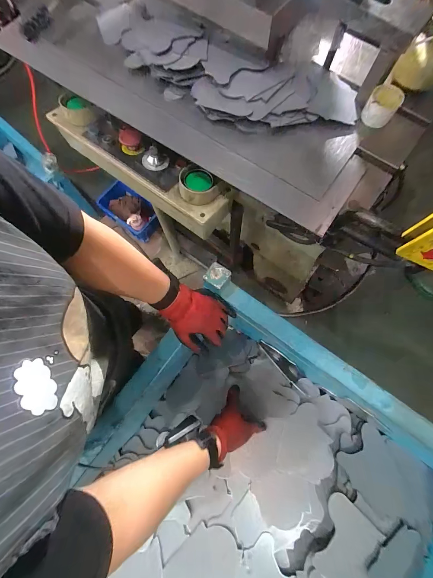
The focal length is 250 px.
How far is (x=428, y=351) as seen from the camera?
1.353 meters

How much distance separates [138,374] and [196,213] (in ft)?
1.238

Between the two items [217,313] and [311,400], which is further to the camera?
[311,400]

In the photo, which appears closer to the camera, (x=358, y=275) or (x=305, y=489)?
(x=305, y=489)

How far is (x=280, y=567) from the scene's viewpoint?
493 millimetres

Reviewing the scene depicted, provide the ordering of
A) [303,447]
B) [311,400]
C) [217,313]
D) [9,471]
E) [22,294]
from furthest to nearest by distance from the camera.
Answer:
1. [311,400]
2. [303,447]
3. [217,313]
4. [22,294]
5. [9,471]

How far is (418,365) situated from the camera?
1362mm

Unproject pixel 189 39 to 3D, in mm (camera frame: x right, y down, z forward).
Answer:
(-66, -598, 589)

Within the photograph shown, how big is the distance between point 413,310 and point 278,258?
3.499 ft

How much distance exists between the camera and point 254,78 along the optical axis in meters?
0.551

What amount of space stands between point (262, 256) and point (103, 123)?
2.299ft

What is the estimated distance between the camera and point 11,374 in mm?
187

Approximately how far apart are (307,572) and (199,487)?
9.73 inches

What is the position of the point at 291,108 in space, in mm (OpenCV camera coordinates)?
(170, -406, 552)

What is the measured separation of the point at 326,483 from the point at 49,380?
0.591m

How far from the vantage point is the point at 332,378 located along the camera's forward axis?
463 millimetres

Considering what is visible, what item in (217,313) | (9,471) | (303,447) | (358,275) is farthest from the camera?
(358,275)

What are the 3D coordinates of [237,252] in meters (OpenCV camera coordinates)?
(0.116, -0.200, 1.358)

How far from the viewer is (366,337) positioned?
4.985ft

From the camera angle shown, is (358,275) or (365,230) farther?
(358,275)

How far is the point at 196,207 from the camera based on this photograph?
0.597 meters

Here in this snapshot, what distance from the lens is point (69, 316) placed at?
243 millimetres

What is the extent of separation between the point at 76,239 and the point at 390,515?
755 millimetres
